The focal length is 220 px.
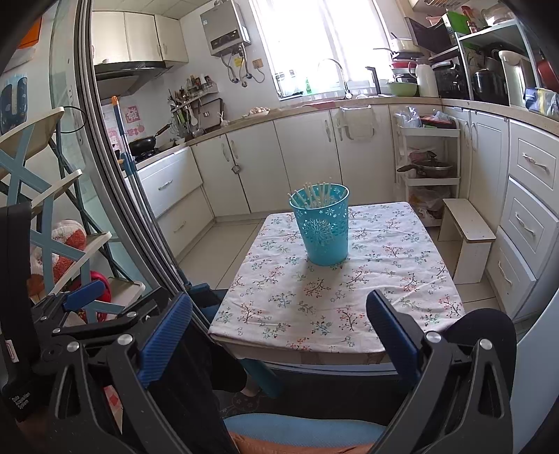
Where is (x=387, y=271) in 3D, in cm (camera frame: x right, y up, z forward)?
(23.2, -7.9, 41.6)

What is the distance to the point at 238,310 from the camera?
426 millimetres

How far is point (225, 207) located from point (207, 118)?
0.865m

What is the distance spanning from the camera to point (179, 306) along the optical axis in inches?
3.69

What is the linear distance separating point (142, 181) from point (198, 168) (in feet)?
1.877

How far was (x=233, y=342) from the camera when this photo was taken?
1.175 feet

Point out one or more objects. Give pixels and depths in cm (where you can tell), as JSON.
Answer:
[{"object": "flowered tablecloth", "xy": [335, 290], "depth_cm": 41.4}, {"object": "small wooden stool", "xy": [466, 238]}]

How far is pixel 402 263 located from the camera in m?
0.418

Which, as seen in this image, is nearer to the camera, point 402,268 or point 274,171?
point 402,268

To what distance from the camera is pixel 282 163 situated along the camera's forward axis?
1.395m

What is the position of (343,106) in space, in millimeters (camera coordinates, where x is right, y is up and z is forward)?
(377, 749, 1060)

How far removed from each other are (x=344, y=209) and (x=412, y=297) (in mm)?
221

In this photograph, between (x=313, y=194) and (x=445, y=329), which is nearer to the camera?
(x=445, y=329)

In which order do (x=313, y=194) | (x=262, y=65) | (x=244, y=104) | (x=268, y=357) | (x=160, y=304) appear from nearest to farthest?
(x=160, y=304), (x=268, y=357), (x=313, y=194), (x=262, y=65), (x=244, y=104)

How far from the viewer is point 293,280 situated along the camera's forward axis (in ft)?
1.553

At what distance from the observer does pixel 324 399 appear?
0.542 m

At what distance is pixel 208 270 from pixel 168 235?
0.379 metres

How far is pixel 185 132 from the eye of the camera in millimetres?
1789
